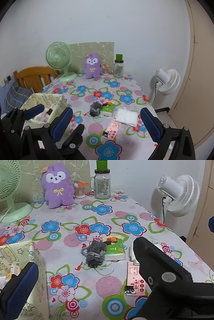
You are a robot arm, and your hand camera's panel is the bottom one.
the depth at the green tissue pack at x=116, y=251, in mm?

327mm

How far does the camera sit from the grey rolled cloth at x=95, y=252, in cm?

30.9cm

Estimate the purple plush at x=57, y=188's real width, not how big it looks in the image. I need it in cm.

13.1cm

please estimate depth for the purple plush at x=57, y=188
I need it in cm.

58.5cm

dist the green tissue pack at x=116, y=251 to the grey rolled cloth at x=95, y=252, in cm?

5.4cm

